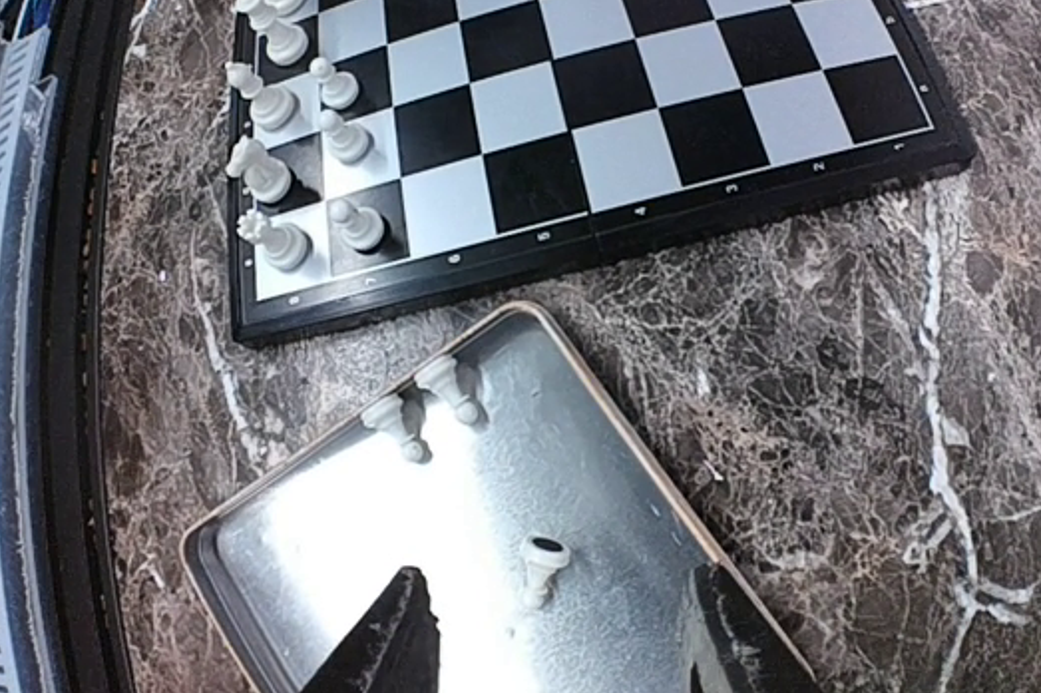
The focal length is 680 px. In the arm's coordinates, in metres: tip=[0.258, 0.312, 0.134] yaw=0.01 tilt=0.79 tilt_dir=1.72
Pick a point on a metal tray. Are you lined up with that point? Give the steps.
Metal tray: at (289, 560)
Where the gripper would land, going straight down: (616, 536)
Offset right in the picture ≈ -0.119 m
Offset up in the picture ≈ -0.014 m
Picture right, in the arm's axes = (cos(yaw), sin(yaw)) = (cos(0.01), sin(0.01)) = (1.000, 0.010)
Picture up, in the arm's axes = (-sin(yaw), cos(yaw)) = (-0.010, 1.000)
Move = offset right * picture right + offset up * picture up = -0.119 * (1.000, 0.010) + (-0.014) * (-0.010, 1.000) = (-0.119, -0.015) m
Target = tip + move = (0.258, 0.312) + (-0.119, -0.015) = (0.139, 0.297) m
Length of the move = sqrt((-0.119)^2 + (-0.015)^2) = 0.120 m
Lined up (within 0.02 m)? 0.120 >= 0.02, so no
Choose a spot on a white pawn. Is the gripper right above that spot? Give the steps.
White pawn: at (339, 86)
Where the gripper would land, going straight down: (616, 536)
Offset right in the picture ≈ -0.100 m
Offset up in the picture ≈ 0.166 m
Picture right, in the arm's axes = (cos(yaw), sin(yaw)) = (cos(0.01), sin(0.01)) = (1.000, 0.010)
Picture up, in the arm's axes = (-sin(yaw), cos(yaw)) = (-0.010, 1.000)
Move = offset right * picture right + offset up * picture up = -0.100 * (1.000, 0.010) + 0.166 * (-0.010, 1.000) = (-0.102, 0.165) m
Target = tip + move = (0.258, 0.312) + (-0.102, 0.165) = (0.156, 0.477) m
Length of the move = sqrt((-0.102)^2 + 0.165^2) = 0.194 m
Lined up (within 0.02 m)? 0.194 >= 0.02, so no
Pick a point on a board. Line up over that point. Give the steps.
Board: at (622, 32)
Where the gripper would land, going straight down: (616, 536)
Offset right in the picture ≈ 0.011 m
Offset up in the picture ≈ 0.179 m
Picture right, in the arm's axes = (cos(yaw), sin(yaw)) = (cos(0.01), sin(0.01)) = (1.000, 0.010)
Picture up, in the arm's axes = (-sin(yaw), cos(yaw)) = (-0.010, 1.000)
Move = offset right * picture right + offset up * picture up = 0.011 * (1.000, 0.010) + 0.179 * (-0.010, 1.000) = (0.009, 0.179) m
Target = tip + move = (0.258, 0.312) + (0.009, 0.179) = (0.267, 0.491) m
Length of the move = sqrt(0.009^2 + 0.179^2) = 0.179 m
Lined up before the move (within 0.02 m)? 0.179 >= 0.02, so no
